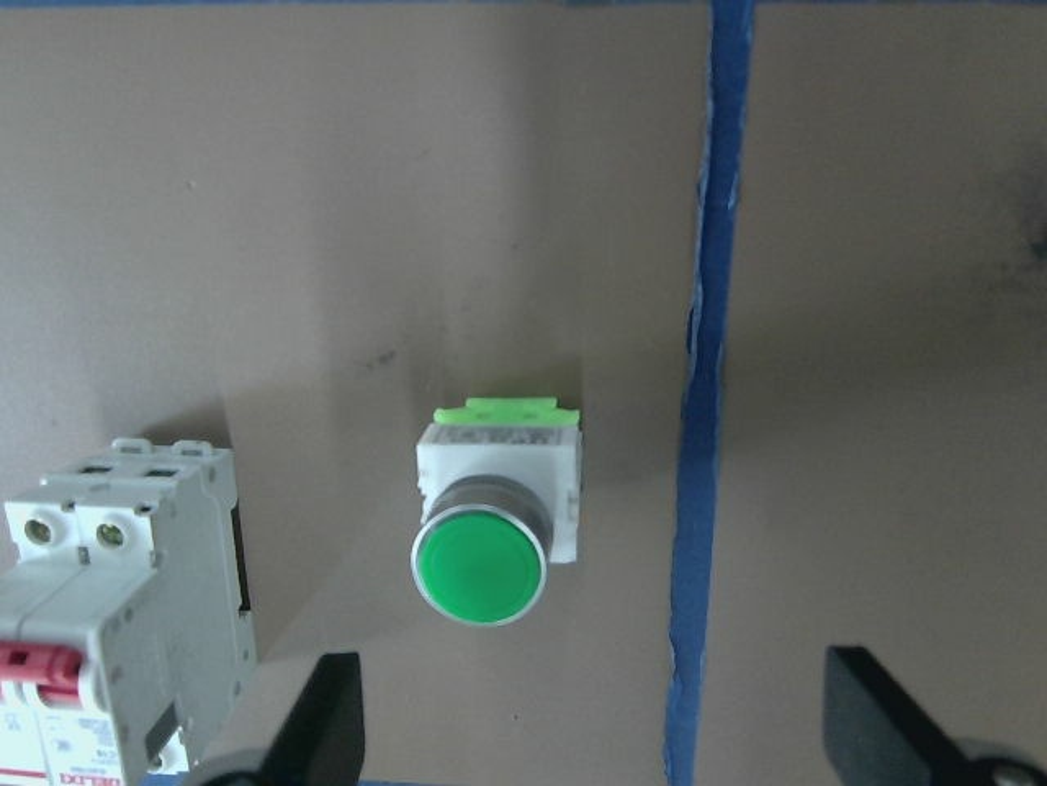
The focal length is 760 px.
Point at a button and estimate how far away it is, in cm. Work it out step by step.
Pixel: (485, 523)
Endpoints: (413, 567), (545, 567)
Size in the image = 545 - 413 = 132 px
Physical size: about 2.6 cm
Depth = focal length * physical size / size in the image = 760 * 2.6 / 132 = 15.0 cm
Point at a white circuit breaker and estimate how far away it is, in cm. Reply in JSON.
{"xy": [115, 613], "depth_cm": 16.4}
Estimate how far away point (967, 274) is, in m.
0.184
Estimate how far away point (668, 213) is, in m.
0.186
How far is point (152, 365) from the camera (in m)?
0.209
